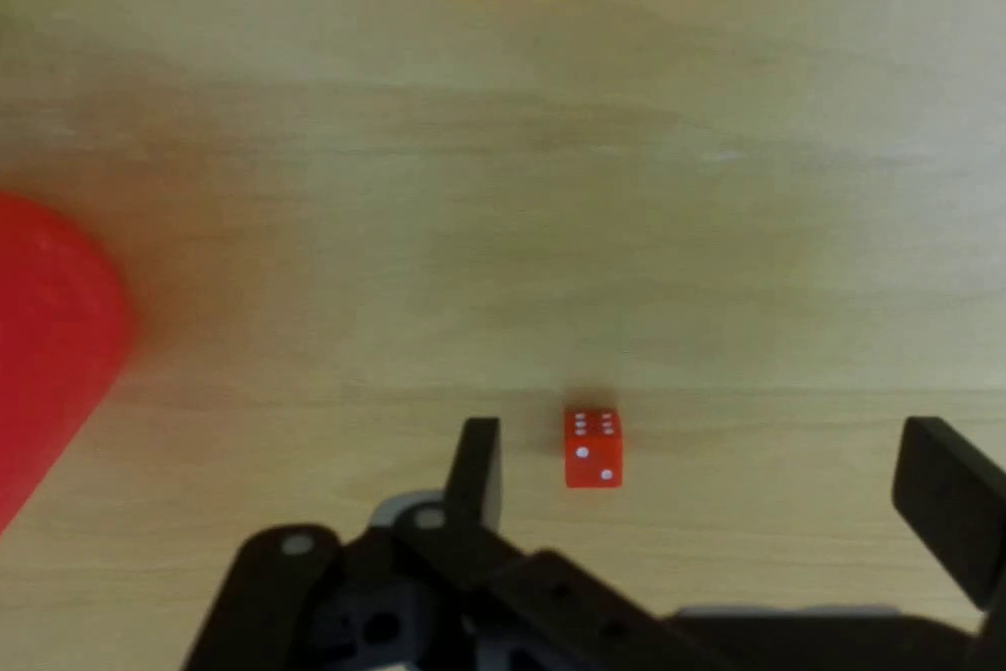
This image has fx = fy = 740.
<question>So that the arms' paths don't cross, which object should the right-hand arm in the image handle, the red die at column 592, row 426 or the red cup?</question>
<answer>The red die.</answer>
<question>Suppose two grippers wait at opposite side edges of the image. Which one, right or left, has the longer reach to the red cup?</question>
<answer>Right.</answer>
